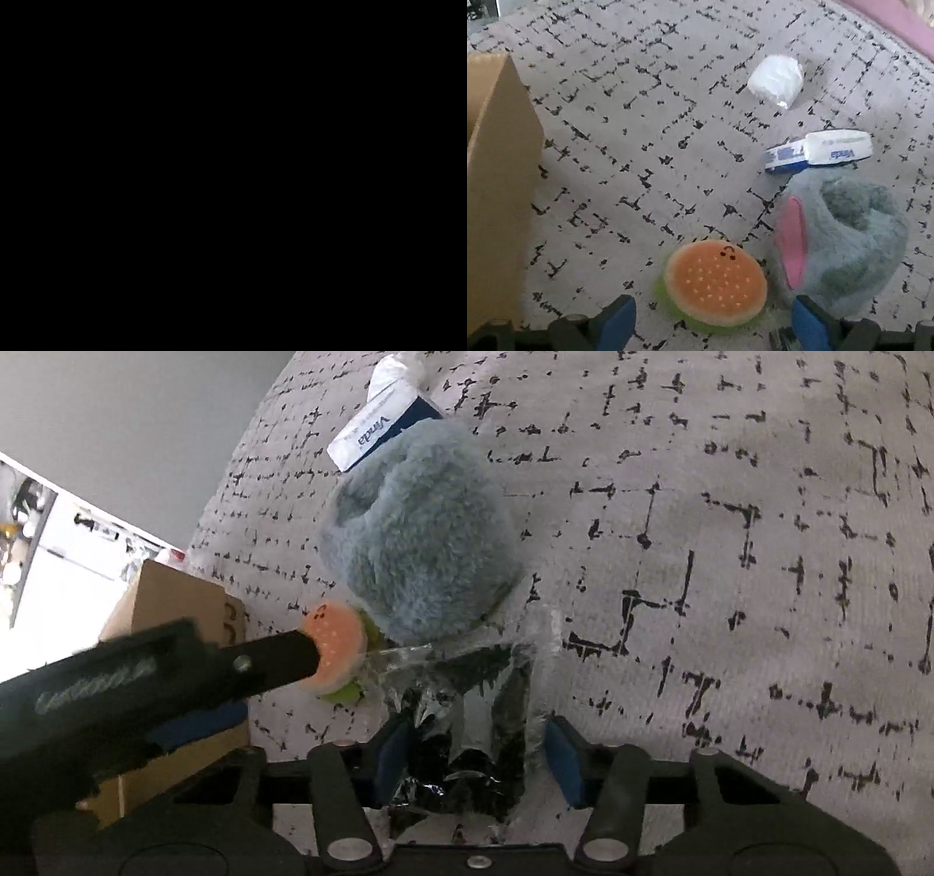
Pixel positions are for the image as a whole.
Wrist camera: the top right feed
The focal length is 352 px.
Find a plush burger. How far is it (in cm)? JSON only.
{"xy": [715, 287], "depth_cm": 18.4}
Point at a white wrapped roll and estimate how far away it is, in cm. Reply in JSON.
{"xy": [775, 82], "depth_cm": 27.0}
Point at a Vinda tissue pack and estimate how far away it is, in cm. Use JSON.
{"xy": [820, 150], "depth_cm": 19.7}
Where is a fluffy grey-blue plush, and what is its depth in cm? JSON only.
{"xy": [841, 247], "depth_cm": 16.7}
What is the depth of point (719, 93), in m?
0.286
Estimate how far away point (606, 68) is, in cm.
27.5
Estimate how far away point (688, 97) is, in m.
0.278
